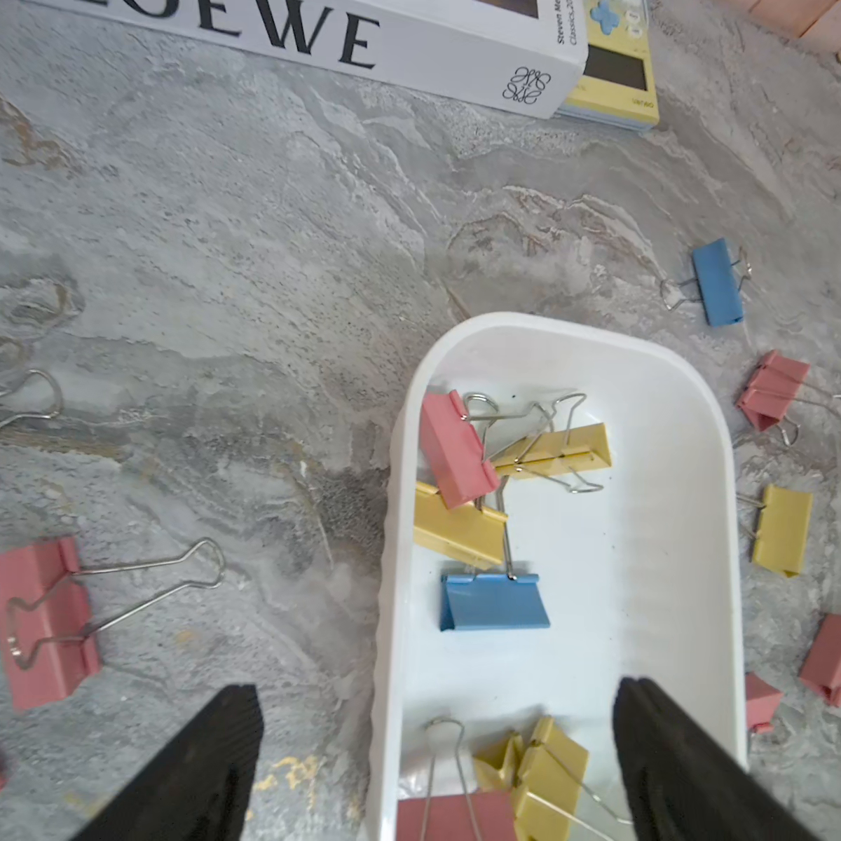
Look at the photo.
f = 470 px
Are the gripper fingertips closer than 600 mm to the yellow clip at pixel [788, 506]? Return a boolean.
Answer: true
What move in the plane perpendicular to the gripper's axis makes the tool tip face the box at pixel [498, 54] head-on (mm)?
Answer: 32 right, 140 up
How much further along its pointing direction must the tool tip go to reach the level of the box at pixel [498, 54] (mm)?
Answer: 236
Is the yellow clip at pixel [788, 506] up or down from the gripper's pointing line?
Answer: down
